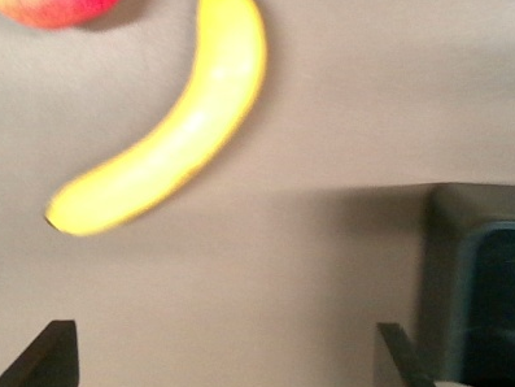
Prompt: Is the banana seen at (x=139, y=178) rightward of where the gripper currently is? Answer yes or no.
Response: no

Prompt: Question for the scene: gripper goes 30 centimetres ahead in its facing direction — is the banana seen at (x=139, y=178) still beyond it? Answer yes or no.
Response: no

